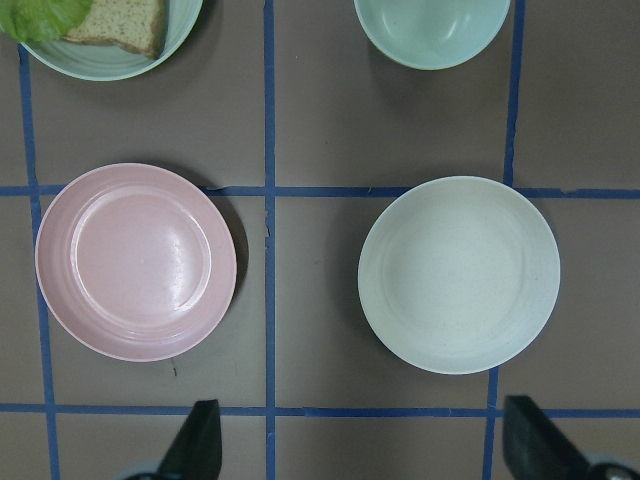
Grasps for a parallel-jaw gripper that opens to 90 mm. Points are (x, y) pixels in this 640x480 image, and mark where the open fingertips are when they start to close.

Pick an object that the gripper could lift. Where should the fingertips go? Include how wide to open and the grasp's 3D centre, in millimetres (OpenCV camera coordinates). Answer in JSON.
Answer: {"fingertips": [[33, 273], [65, 271]], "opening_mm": 34, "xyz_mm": [-291, 35, 487]}

